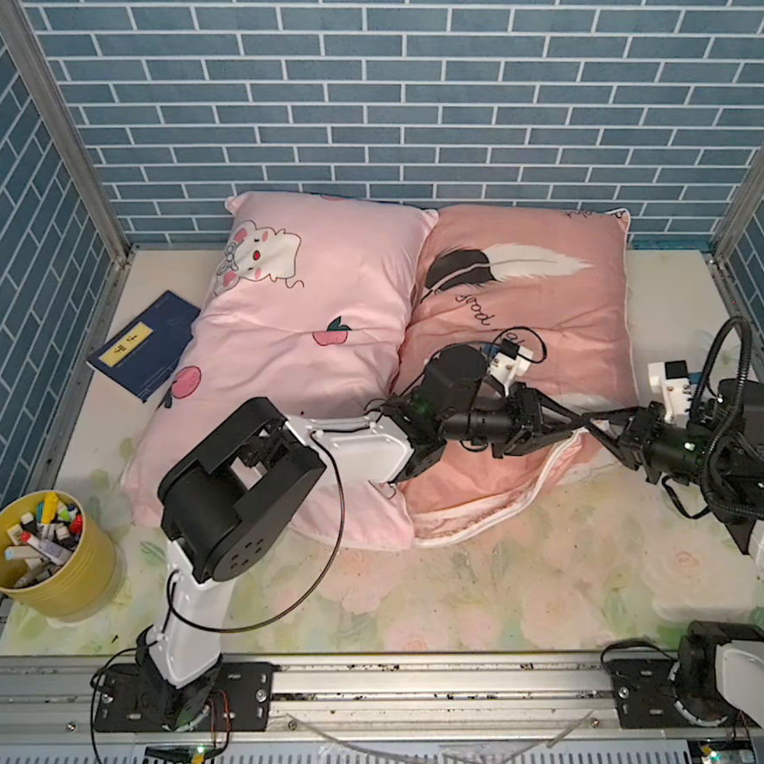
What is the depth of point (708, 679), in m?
0.66
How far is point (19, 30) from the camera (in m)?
0.90
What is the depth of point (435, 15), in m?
0.92
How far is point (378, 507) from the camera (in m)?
0.82
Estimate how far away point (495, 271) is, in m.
1.09
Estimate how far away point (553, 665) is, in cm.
78.7
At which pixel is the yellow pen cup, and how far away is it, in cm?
(39, 552), 73.8 cm
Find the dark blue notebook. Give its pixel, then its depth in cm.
(147, 350), 107.5 cm
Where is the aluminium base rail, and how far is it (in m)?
(534, 730), 0.737 m
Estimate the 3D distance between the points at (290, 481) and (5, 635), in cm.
57.7
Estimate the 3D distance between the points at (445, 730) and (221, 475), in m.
0.45
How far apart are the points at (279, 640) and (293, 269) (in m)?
0.54
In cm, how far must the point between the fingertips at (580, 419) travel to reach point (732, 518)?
22.8
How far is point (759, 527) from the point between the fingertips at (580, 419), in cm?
25.8
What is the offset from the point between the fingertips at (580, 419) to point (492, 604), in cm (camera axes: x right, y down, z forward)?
-11.3, 24.2, 0.6
